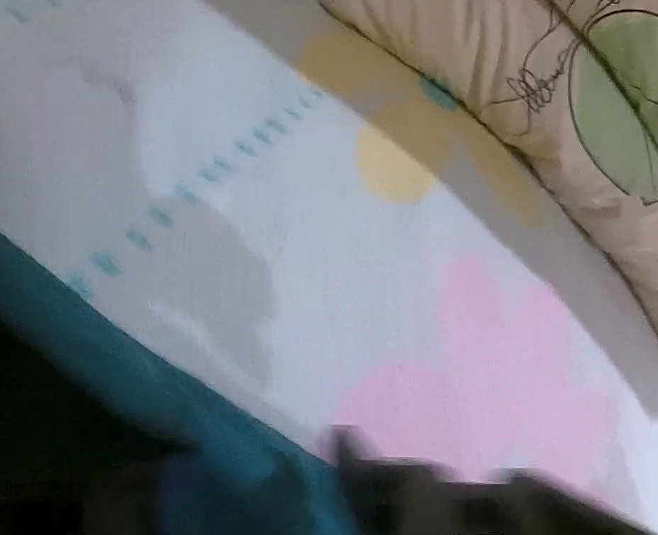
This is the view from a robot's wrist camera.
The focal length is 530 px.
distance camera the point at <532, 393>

Somewhere near 287 mm.

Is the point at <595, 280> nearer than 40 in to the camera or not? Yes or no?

Yes

